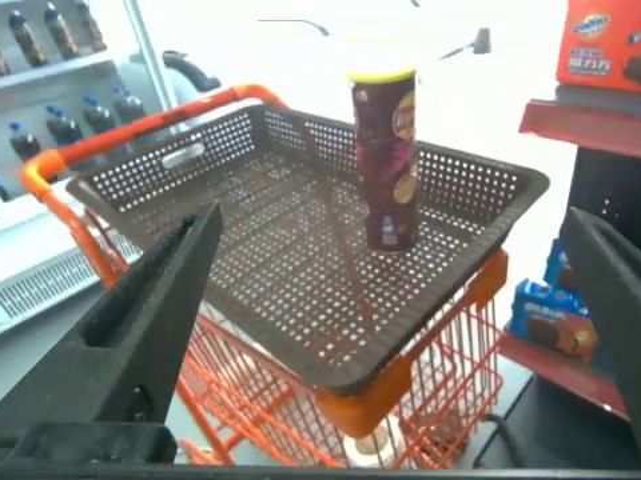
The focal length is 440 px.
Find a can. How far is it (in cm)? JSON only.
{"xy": [381, 92], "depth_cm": 41.3}
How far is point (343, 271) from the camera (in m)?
0.531
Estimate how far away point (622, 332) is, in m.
0.098
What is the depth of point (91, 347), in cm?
7.8
